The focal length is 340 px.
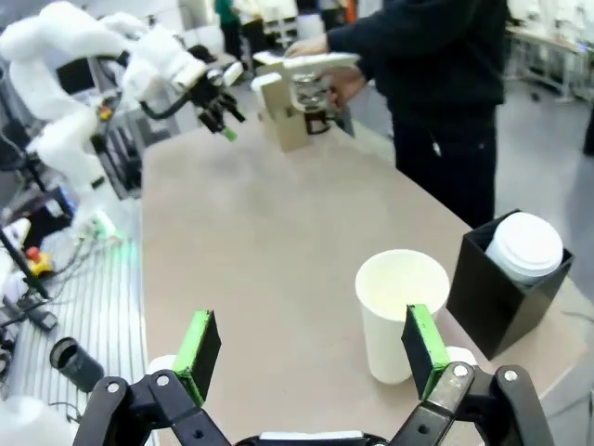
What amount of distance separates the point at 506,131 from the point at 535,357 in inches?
127.38

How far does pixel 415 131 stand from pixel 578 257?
171.0 centimetres

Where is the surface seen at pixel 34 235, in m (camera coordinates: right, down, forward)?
(-1.778, 0.027, 1.809)

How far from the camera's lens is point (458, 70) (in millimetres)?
563

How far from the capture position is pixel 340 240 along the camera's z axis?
603 mm

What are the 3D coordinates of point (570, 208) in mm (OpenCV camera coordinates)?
(1975, -165, 1869)

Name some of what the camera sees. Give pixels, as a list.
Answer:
- glass jug (312, 96)
- cup (399, 311)

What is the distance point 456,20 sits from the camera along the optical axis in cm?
47.0

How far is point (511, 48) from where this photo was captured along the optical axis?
13.174ft

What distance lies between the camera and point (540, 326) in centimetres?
39.0

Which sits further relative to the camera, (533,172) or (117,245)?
(533,172)

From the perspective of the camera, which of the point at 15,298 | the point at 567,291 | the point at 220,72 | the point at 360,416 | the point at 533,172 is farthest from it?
the point at 533,172

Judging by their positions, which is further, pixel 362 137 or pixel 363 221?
pixel 362 137

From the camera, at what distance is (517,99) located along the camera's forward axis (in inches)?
135.71

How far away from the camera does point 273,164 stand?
85.5cm

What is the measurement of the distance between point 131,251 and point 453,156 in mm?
885

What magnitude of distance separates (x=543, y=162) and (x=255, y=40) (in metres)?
3.817

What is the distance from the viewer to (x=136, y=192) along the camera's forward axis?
2.427 m
